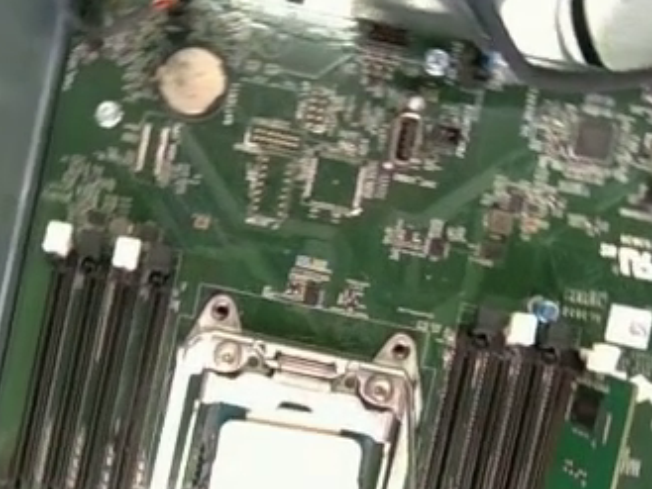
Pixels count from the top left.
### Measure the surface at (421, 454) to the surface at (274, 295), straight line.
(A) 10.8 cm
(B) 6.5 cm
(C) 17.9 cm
(B) 6.5 cm

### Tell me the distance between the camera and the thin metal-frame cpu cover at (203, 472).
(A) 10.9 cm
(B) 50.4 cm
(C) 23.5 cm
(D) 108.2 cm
(C) 23.5 cm

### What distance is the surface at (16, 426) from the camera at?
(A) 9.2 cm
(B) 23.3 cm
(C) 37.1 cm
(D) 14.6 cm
(B) 23.3 cm

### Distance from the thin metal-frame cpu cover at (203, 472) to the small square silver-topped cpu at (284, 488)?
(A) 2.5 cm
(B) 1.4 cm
(A) 2.5 cm

